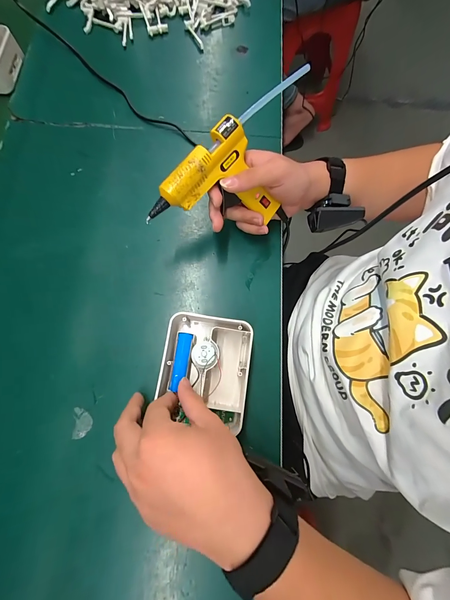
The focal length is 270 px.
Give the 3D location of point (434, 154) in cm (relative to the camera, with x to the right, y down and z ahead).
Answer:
(28.7, -19.9, 37.0)

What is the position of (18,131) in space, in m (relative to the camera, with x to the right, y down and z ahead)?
(-0.326, -0.267, 0.426)

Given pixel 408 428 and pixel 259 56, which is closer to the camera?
pixel 408 428

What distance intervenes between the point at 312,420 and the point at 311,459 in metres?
0.065

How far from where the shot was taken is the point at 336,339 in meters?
0.359

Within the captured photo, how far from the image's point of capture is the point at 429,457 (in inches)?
9.37

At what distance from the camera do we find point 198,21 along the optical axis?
0.490m

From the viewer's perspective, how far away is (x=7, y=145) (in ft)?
1.362

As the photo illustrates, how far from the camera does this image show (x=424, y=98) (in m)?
1.428

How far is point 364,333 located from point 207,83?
0.479 meters

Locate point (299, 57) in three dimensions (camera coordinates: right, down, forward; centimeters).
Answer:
(34.3, -112.4, 125.0)

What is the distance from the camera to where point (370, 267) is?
394 mm

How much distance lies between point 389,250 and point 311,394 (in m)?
0.223

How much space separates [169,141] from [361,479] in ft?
1.957

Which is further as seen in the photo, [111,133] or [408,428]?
[111,133]

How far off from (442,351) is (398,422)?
8.7 centimetres

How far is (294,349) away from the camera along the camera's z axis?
429 mm

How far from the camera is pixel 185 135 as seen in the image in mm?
438

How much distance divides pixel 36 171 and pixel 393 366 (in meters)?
0.542

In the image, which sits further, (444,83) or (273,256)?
(444,83)

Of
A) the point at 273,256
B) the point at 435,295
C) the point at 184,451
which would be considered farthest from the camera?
the point at 273,256

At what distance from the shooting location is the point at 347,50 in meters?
1.103

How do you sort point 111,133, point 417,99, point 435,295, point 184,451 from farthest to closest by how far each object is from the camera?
point 417,99, point 111,133, point 435,295, point 184,451
